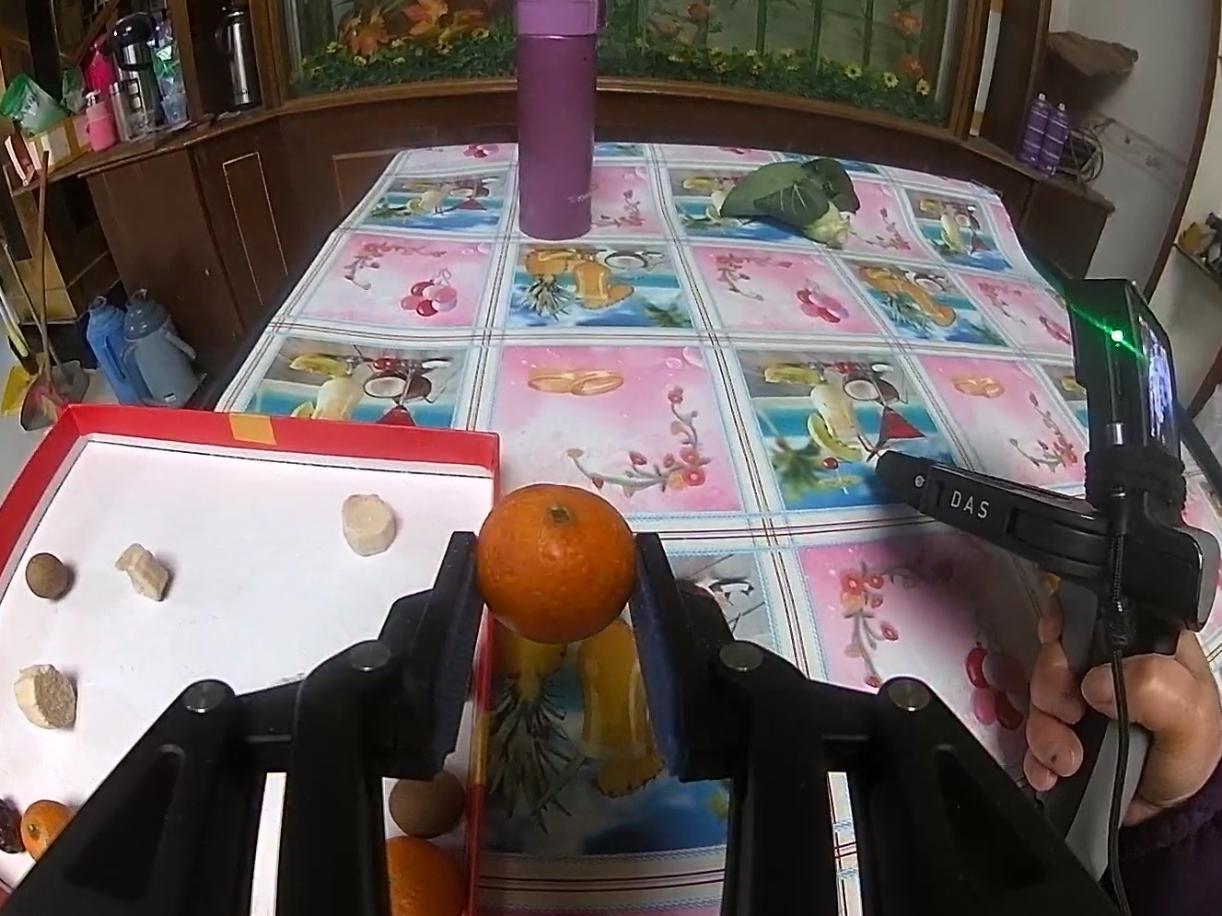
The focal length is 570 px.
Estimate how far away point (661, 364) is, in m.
0.338
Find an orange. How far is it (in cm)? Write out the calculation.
Location: (553, 557)
Endpoints: (477, 564), (634, 564)
Apparent size = 634 - 477 = 157 px
Actual size ≈ 3.0 cm
Distance from the camera = focal length * actual size / apparent size = 570 * 3.0 / 157 = 10.9 cm
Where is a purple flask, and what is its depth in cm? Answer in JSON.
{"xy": [559, 13], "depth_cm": 34.1}
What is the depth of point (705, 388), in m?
0.322
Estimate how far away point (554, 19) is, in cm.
34.5
